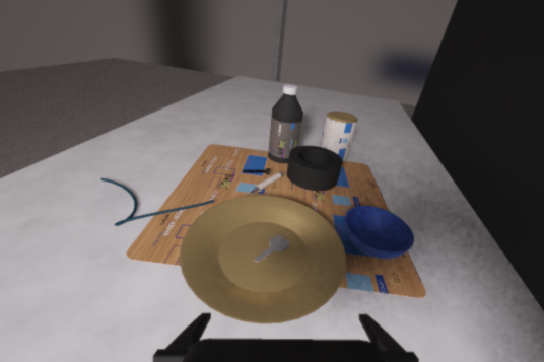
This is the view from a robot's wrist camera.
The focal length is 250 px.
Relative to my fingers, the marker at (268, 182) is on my left.
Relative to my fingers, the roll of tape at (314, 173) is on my right.
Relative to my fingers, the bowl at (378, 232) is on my right.
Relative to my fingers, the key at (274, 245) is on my left.
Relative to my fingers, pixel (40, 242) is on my left.
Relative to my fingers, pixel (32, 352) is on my left.
